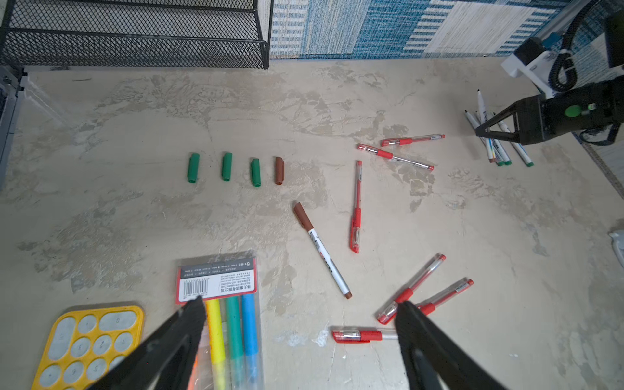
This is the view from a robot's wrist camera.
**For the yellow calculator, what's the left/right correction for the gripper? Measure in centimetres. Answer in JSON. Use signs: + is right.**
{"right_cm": -21.8}

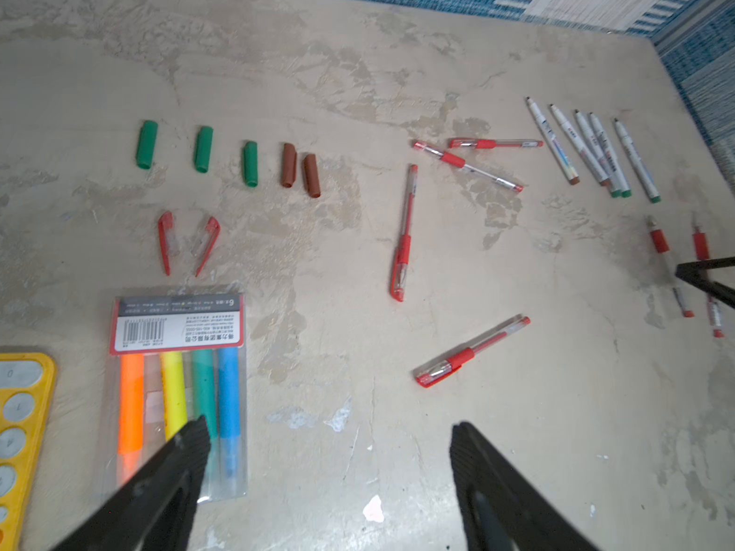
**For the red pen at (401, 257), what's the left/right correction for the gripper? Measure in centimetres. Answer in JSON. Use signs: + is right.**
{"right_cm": 6.9}

